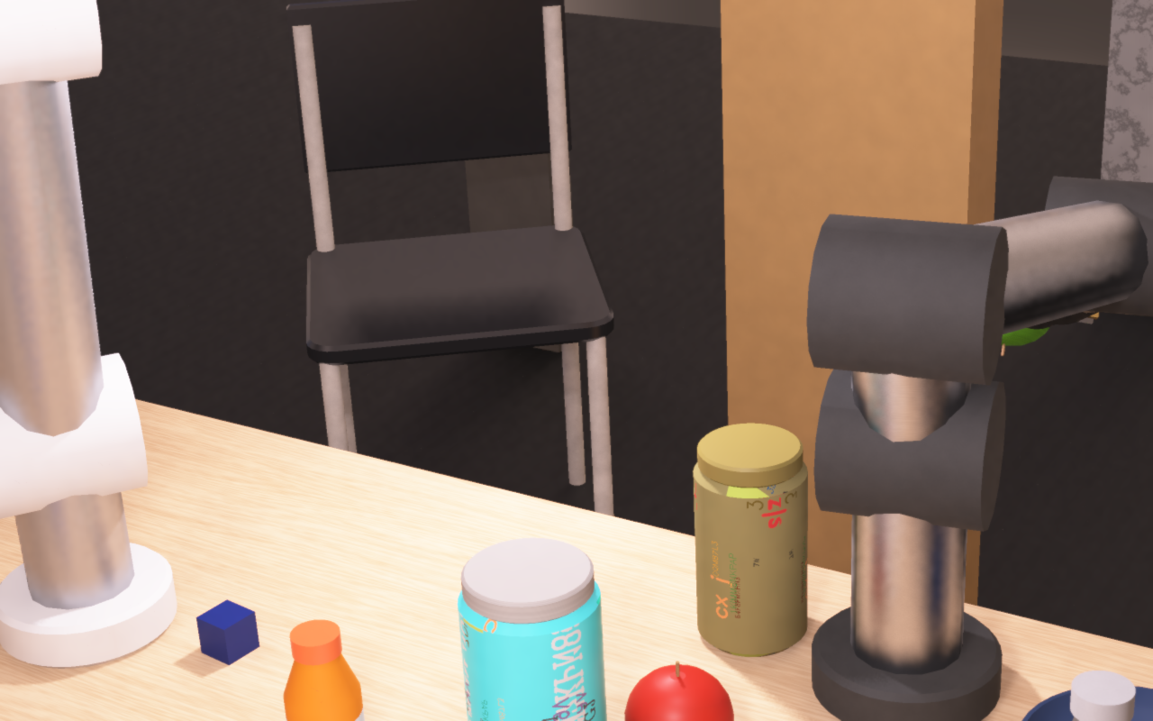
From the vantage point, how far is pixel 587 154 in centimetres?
487.9

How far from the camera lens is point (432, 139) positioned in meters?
2.974

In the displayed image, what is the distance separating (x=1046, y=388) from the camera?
349.1cm

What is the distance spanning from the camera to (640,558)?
146.6cm

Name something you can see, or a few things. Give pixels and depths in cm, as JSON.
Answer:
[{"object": "jar", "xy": [751, 539], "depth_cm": 128.9}]

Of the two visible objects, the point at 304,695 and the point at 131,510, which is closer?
the point at 304,695

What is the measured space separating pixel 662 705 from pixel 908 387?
0.250m

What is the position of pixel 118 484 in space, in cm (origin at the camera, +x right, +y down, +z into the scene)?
(-32.3, 8.7, 134.6)

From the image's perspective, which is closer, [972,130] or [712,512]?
[712,512]

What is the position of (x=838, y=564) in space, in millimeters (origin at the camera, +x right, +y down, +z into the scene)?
(341, 266, 2483)

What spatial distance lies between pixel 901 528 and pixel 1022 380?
240.9 centimetres

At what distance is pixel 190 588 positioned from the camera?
1.457 meters

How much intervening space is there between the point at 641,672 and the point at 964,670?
8.76 inches

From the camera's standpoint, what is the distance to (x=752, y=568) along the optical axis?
129.8 cm

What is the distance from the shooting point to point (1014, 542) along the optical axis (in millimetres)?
2992

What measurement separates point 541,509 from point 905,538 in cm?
41.6

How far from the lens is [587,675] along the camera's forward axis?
1.156m

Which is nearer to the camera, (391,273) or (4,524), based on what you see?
(4,524)
